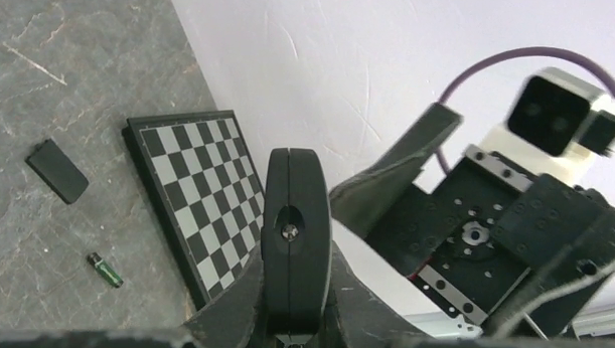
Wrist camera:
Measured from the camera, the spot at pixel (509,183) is 264 mm away.
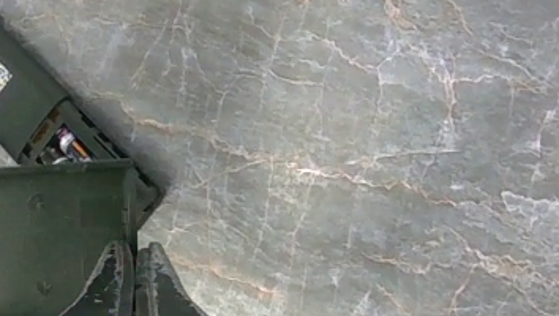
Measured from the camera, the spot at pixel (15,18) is 310 mm away.
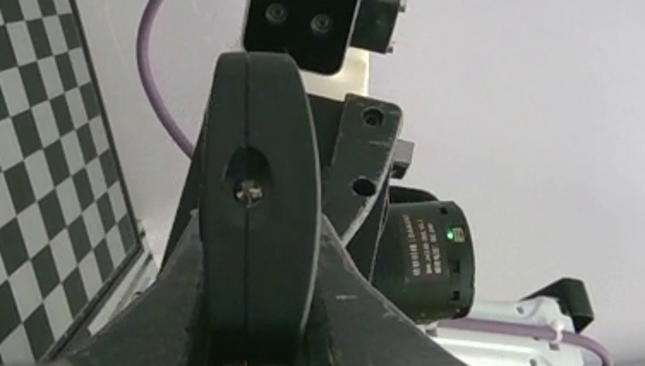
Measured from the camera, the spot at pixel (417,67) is 771 mm away.
